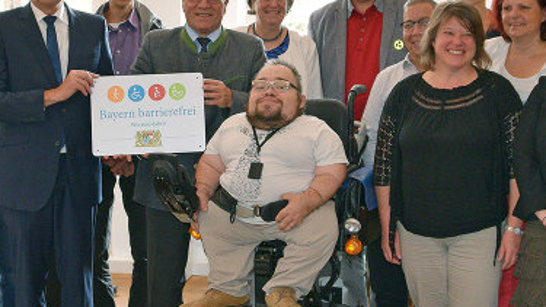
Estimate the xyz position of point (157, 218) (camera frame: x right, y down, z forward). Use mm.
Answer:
(-471, 268, 4286)

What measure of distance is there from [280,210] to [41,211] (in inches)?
36.9

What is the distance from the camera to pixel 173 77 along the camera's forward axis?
407 centimetres

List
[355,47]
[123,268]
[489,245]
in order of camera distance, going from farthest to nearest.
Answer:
[123,268]
[355,47]
[489,245]

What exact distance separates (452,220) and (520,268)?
277 mm

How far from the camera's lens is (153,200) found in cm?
425

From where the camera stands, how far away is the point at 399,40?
182 inches

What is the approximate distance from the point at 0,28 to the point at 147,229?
100cm

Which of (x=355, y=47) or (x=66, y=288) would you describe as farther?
(x=355, y=47)

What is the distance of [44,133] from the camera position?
157 inches

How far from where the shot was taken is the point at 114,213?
7.16 metres

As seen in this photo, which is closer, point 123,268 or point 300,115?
point 300,115

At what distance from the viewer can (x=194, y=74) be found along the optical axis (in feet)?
13.3

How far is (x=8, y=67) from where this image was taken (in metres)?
4.04

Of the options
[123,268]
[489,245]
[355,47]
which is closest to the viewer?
[489,245]

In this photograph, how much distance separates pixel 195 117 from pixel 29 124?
2.07ft

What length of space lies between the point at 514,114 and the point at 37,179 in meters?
1.77

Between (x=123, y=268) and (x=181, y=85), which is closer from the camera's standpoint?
(x=181, y=85)

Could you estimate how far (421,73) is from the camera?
3.78m

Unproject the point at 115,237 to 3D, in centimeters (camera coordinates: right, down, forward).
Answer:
(-110, 59, 732)

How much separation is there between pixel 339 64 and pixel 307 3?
341 centimetres

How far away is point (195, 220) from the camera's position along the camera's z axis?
3.97 m

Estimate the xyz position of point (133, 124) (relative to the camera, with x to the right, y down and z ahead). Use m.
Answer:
(-0.54, -0.11, 4.04)
